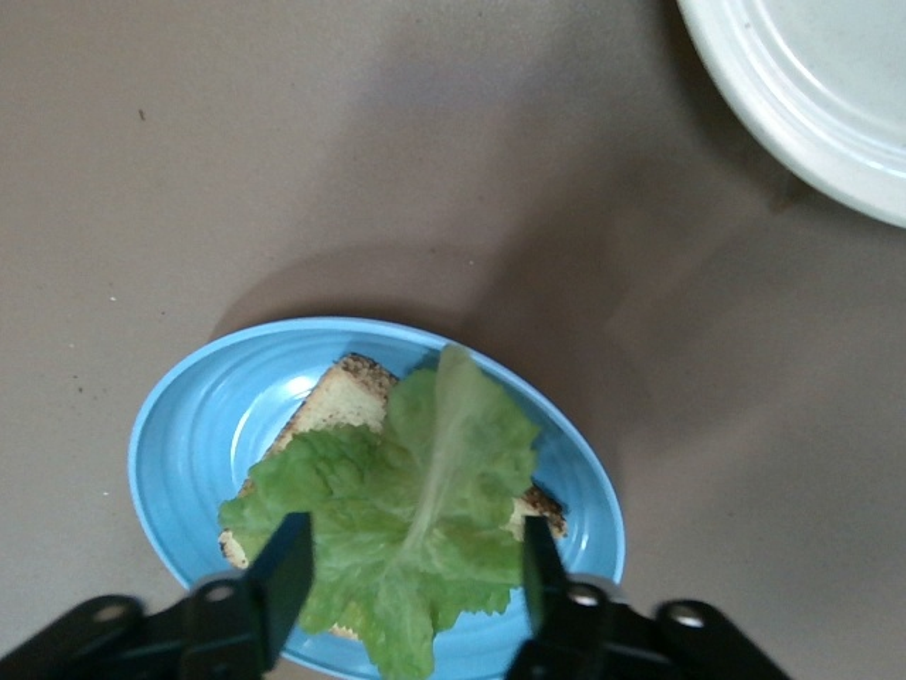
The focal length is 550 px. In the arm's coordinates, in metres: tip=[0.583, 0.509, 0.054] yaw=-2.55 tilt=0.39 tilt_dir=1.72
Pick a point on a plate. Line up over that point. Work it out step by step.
Plate: pixel (218, 410)
Spot straight below the gripper: (420, 541)
Error right in the image ≈ -0.088 m
Error up in the image ≈ 0.010 m
Image right, in the arm's axes = (cos(yaw), sin(yaw)) = (cos(-2.55), sin(-2.55)) = (-0.830, -0.558)
Image up, in the arm's axes = (-sin(yaw), cos(yaw)) = (0.558, -0.830)
Move = error right · image right + error up · image up = -0.088 · (-0.830, -0.558) + 0.010 · (0.558, -0.830) = (0.079, 0.041) m
Target = tip + move = (0.583, 0.509) + (0.079, 0.041) = (0.662, 0.550) m
Distance to move = √(0.079² + 0.041²) = 0.089 m
Lined up to begin with (within 0.02 m)? 0.089 ≥ 0.02, so no
